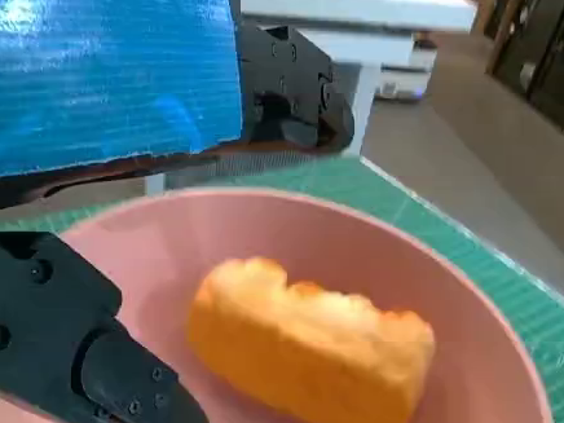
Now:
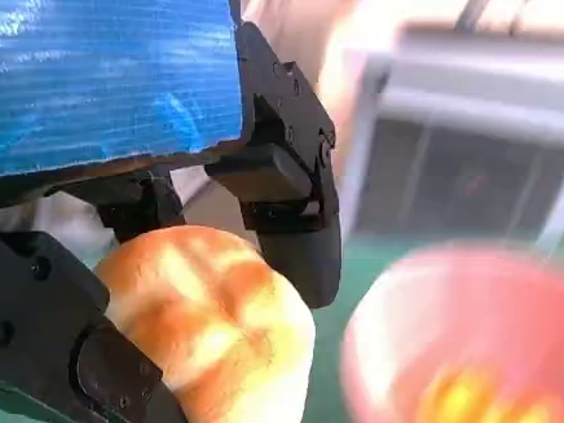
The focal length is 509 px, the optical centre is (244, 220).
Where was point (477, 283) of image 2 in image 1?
[218, 208]
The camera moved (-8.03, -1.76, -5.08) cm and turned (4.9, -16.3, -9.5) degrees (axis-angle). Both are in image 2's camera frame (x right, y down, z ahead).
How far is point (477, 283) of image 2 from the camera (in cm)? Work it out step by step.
Match in image 1: (218, 208)
Lens distortion: small
Corrected for the turn = (218, 208) rotated by (-4.9, 16.3, 9.5) degrees = (363, 260)
Shift in x = 363 - 477 = -114 px
Pixels from centre = 363 - 244 = 119 px
Depth = (focal length * move right - pixels from centre * move ahead) / shift = (509 * (-8.03) - 119 * (-5.08)) / (-114) = (-4087.27 - (-604.52)) / (-114) = -3482.75 / (-114) = 30.6 cm
